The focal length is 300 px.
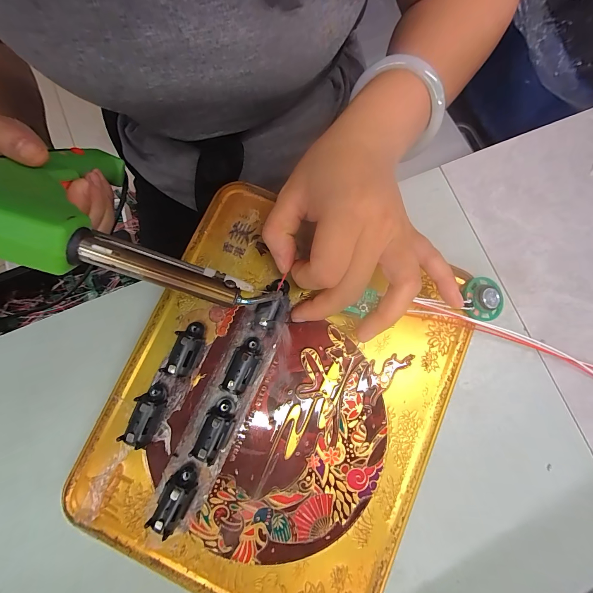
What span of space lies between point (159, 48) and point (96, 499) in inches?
10.92

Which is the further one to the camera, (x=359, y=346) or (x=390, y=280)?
(x=359, y=346)

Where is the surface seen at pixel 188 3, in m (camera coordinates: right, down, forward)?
(-0.061, -0.167, 0.170)

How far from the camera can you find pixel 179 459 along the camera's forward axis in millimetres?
180

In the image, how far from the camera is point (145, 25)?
0.176 metres

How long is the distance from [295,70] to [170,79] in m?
0.084

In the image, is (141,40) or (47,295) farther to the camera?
(47,295)

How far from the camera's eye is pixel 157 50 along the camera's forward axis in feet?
0.606

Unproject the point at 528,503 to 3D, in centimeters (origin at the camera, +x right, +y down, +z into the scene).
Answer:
(14.2, 12.7, 18.3)

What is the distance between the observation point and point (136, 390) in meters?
0.187

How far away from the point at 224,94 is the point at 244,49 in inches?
1.36

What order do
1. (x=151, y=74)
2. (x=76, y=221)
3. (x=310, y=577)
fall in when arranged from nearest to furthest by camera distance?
(x=76, y=221), (x=310, y=577), (x=151, y=74)

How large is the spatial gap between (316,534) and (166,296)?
170 mm

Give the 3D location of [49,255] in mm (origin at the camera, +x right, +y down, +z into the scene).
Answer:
(-113, -19, 137)

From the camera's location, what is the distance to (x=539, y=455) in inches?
7.38

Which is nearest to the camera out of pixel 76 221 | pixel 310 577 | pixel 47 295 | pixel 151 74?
pixel 76 221

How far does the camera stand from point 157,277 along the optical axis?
0.154m

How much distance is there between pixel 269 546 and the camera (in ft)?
0.559

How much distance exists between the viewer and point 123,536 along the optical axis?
17.4 centimetres

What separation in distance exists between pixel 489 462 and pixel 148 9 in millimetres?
339

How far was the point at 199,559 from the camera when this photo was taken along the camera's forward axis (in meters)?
0.171

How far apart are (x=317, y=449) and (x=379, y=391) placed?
5.1 cm
